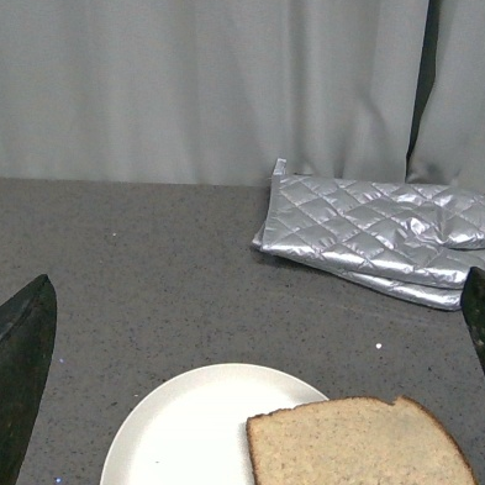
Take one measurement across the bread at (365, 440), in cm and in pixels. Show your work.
Actual size ≈ 13.6 cm
Edge pixels: (248, 440), (454, 440)
Size in the image = 454 - 248 = 206 px
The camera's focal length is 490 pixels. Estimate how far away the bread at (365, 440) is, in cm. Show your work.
Depth = focal length · actual size / size in the image = 490 · 13.6 / 206 = 32.3 cm
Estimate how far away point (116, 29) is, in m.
0.545
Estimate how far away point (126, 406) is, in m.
0.379
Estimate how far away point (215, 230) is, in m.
0.569
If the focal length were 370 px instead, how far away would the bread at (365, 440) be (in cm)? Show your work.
Depth = focal length · actual size / size in the image = 370 · 13.6 / 206 = 24.4 cm
